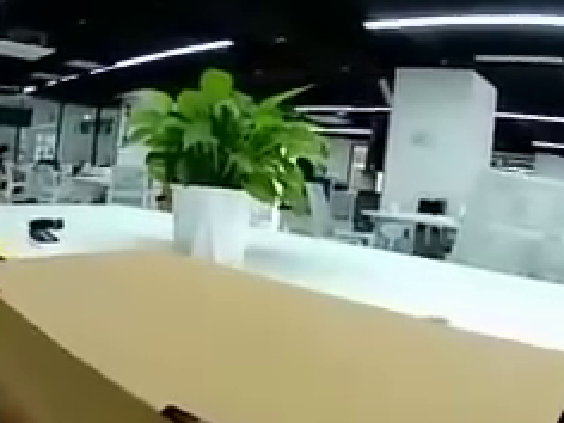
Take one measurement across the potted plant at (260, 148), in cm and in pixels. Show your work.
Real size ~ 26.9 cm
Edge pixels: (171, 185), (311, 128)
Size in the image = sqrt((311 - 171)**2 + (185 - 128)**2) = 151 px
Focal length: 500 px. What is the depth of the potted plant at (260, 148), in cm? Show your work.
Distance from the camera = focal length * real size / size in the image = 500 * 26.9 / 151 = 89.1 cm
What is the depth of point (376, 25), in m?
4.421
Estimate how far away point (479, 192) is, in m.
1.266
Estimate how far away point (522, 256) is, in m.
1.171
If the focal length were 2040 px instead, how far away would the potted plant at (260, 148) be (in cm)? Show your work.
Distance from the camera = focal length * real size / size in the image = 2040 * 26.9 / 151 = 363.4 cm
